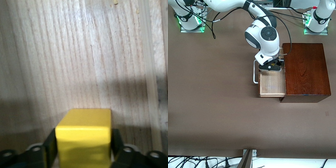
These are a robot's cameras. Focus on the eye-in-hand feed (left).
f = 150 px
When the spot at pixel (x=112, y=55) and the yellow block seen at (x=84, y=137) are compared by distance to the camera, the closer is the yellow block seen at (x=84, y=137).
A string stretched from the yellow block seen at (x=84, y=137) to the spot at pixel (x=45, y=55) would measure 10 cm.
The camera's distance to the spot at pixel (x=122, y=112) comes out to 17 cm.
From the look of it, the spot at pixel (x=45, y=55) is 18 cm from the camera.
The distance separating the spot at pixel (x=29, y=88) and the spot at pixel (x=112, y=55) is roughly 11 cm.
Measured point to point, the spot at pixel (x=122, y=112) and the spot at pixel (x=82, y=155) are 7 cm apart.
